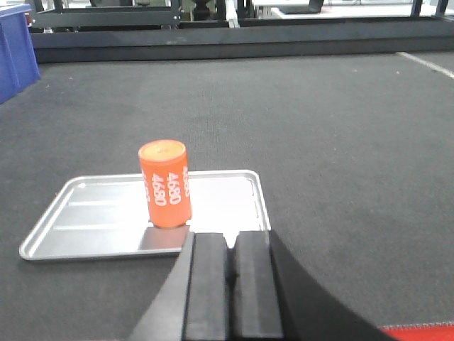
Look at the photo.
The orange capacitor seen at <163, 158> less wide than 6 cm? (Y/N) Y.
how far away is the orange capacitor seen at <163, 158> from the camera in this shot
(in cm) 33.5 cm.
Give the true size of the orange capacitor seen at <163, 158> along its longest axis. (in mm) 91 mm.
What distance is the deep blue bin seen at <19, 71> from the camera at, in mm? 779 mm.
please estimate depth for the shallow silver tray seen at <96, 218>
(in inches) 15.1 in.
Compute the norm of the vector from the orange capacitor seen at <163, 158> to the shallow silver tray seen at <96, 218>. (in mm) 114 mm.
